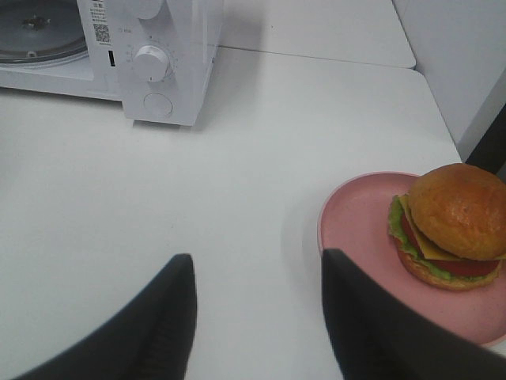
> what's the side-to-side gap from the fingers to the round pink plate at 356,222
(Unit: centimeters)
Right: 12.1 cm.
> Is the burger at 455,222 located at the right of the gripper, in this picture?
Yep.
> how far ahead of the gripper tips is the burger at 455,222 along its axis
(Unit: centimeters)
About 21.4 cm.
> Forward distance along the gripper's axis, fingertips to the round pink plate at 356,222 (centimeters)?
About 29.2 cm.
